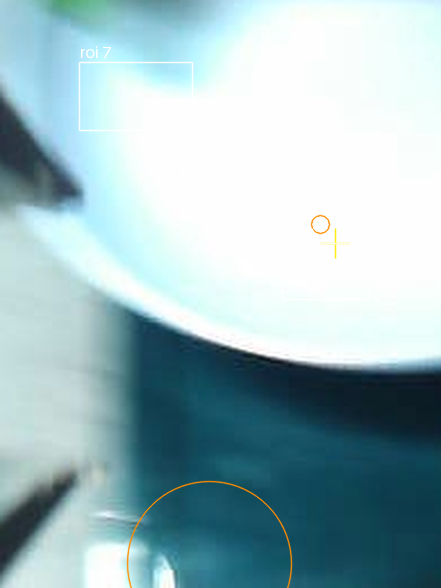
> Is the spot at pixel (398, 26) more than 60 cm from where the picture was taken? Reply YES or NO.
NO
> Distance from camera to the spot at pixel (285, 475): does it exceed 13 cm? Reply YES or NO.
YES
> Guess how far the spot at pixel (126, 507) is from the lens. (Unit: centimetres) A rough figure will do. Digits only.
24
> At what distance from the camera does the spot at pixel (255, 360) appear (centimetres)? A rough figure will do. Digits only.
24
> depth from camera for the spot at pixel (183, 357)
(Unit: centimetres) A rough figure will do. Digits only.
24
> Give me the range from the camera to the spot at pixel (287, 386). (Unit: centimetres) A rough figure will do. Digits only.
23
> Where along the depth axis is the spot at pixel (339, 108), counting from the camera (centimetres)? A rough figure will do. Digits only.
26
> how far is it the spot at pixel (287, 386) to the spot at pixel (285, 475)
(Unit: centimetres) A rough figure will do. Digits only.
2
